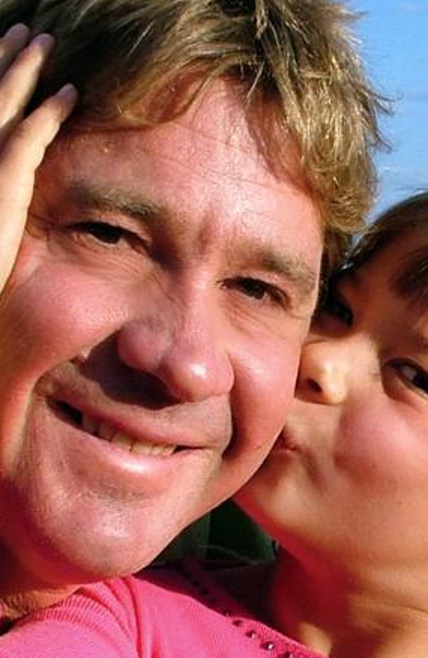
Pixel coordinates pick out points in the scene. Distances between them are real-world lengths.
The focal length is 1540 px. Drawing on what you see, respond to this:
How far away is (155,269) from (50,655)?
1.85 ft

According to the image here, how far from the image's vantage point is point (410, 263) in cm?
254

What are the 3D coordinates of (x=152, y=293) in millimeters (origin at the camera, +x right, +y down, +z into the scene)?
(-87, -49, 2196)

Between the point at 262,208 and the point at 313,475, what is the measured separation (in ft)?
1.43

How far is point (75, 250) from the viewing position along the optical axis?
7.21 ft

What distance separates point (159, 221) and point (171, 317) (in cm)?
14

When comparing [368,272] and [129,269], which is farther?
[368,272]

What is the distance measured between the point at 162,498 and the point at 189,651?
320mm

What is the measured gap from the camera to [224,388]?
2225 mm

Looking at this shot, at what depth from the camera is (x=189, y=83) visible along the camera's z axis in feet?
7.31

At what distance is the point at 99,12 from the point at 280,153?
33 cm

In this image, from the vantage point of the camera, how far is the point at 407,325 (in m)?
2.48

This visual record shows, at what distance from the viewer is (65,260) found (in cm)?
219

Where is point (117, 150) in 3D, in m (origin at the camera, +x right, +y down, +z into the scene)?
(-0.13, -0.25, 2.20)

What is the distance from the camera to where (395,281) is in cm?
254

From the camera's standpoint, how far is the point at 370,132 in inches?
99.5

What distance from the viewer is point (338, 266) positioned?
2.61m

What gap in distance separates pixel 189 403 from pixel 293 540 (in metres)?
0.35

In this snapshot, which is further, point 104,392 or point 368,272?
point 368,272

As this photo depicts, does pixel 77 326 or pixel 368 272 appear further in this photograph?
pixel 368 272

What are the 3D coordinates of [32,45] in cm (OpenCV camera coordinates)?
(-25, -40, 222)
